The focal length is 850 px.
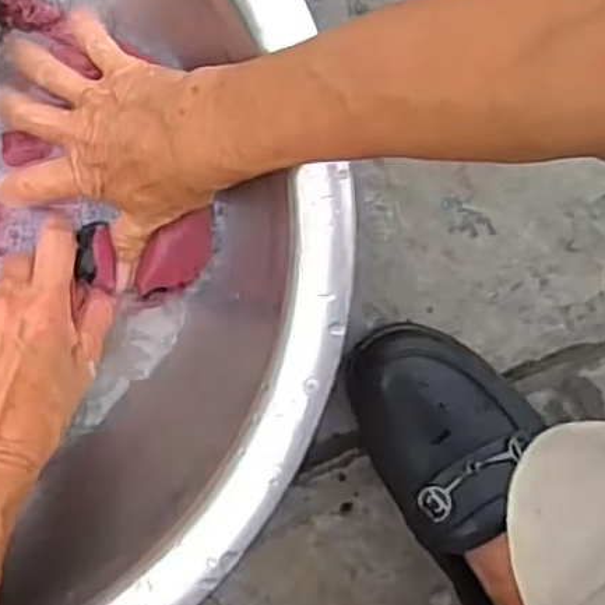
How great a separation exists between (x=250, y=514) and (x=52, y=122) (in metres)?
0.208

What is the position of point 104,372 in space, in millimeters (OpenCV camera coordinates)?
(-108, 36, 461)

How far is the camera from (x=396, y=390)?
1.584 feet

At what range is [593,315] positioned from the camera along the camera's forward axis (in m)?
0.528

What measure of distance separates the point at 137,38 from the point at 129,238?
10.5 centimetres

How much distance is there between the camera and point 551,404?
536 mm

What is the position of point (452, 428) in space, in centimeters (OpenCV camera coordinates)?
(7.8, 6.4, 48.1)

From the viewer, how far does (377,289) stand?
1.659 feet

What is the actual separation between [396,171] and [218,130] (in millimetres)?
179

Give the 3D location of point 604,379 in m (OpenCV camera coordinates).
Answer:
(0.176, 0.041, 0.538)

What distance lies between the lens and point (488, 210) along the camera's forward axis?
511 mm

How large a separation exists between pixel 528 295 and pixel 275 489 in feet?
0.713

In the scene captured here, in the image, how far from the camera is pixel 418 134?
0.277 metres

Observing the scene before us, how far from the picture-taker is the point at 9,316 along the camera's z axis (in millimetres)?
392

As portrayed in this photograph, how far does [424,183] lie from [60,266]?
21.5 centimetres

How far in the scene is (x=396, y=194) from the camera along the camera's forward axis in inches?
19.51

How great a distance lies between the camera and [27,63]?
1.332 ft

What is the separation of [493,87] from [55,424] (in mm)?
263
